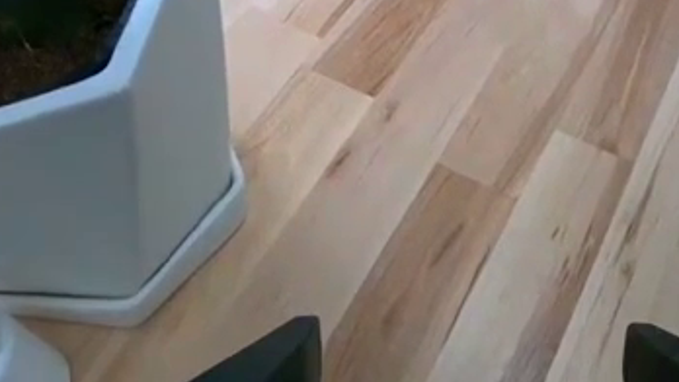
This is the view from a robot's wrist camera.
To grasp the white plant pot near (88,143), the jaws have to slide left.
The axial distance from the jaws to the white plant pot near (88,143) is 0.061 m.
